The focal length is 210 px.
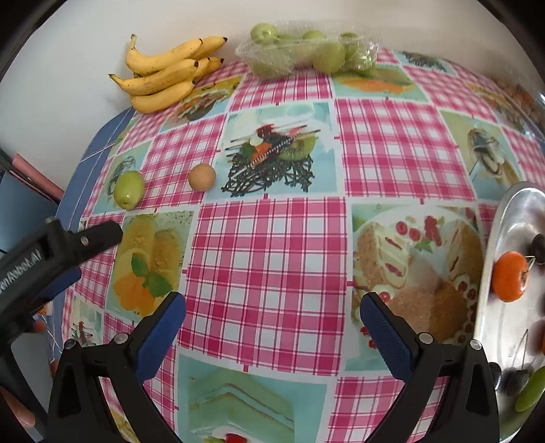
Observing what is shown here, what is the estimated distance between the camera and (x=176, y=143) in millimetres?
223

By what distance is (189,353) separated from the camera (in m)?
0.131

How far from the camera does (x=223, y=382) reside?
0.385 feet

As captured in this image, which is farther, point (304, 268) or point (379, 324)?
point (304, 268)

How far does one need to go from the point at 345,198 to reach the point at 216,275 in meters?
0.109

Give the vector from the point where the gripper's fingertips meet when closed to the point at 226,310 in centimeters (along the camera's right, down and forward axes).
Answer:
(-3.3, 1.7, 0.8)

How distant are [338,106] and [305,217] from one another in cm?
12.8

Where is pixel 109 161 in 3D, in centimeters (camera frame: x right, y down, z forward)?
(-30.2, -13.5, 28.5)

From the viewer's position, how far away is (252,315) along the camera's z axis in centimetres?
13.1

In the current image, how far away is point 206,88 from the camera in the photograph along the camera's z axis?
0.886 feet

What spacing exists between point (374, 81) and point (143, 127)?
1.201 ft

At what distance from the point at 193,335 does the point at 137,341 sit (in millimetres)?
82

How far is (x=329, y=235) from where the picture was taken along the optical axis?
13.6cm

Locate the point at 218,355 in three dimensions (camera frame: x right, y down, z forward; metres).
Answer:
(-0.038, 0.086, 0.126)

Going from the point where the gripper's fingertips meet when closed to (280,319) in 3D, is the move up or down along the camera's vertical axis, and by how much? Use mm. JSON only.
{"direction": "down", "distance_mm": 18}

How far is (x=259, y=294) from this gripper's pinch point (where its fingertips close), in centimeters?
1.2

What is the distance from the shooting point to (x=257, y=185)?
166 mm

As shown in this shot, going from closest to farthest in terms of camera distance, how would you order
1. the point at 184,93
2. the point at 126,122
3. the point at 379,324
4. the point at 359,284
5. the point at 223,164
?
the point at 379,324 → the point at 359,284 → the point at 223,164 → the point at 184,93 → the point at 126,122

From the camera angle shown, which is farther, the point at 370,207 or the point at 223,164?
the point at 223,164

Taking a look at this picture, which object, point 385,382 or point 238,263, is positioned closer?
point 385,382

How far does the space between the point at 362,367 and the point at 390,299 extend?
4.7cm

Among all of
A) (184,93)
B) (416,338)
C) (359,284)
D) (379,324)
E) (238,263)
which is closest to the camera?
(416,338)

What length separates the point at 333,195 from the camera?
14.5 centimetres

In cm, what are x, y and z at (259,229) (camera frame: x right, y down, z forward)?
(-0.9, -0.3, 15.2)

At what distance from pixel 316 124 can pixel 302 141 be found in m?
0.026

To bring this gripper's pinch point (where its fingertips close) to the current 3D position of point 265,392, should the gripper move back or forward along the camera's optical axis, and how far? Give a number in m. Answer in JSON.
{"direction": "back", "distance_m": 0.020}

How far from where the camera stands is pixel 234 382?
116 millimetres
